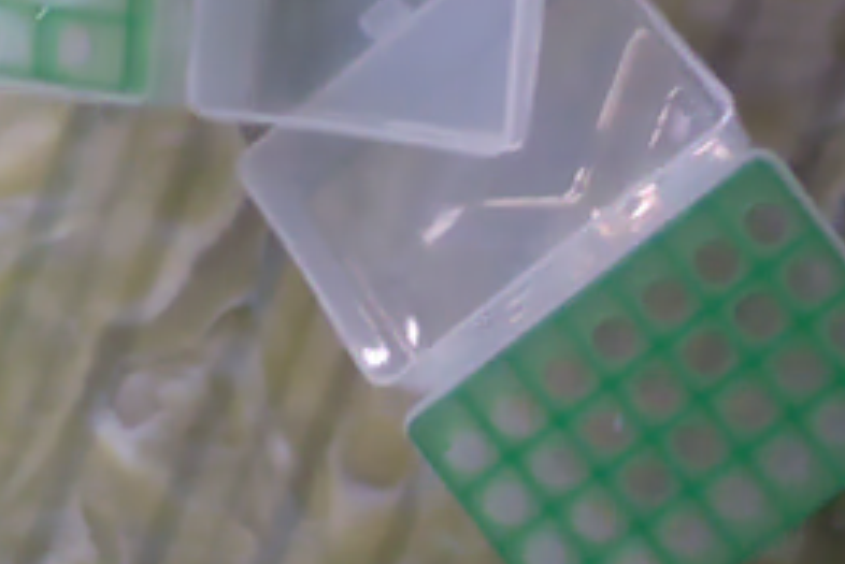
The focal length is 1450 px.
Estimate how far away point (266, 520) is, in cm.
52.6
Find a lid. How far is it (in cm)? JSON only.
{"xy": [446, 246], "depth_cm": 46.4}
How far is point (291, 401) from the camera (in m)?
0.52
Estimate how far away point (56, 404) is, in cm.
52.4
